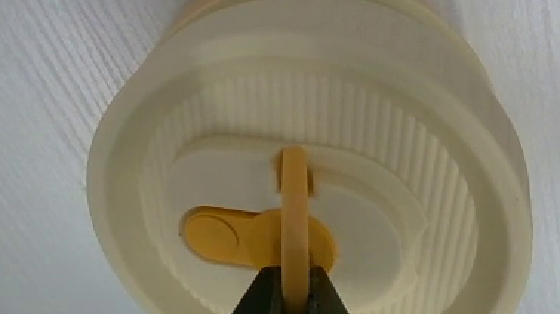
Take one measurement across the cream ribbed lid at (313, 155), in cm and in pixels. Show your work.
True span ~ 10.6 cm
Edges: (99, 122), (529, 190)
Span in the image = sqrt((529 - 99)**2 + (190 - 122)**2) = 435 px
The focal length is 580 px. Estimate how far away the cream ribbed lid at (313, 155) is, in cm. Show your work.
Depth = focal length * true span / span in the image = 580 * 10.6 / 435 = 14.1 cm
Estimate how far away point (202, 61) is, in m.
0.13
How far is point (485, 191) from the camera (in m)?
0.14
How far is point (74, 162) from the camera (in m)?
0.22
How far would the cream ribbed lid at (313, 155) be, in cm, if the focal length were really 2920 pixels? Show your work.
Depth = focal length * true span / span in the image = 2920 * 10.6 / 435 = 71.2 cm
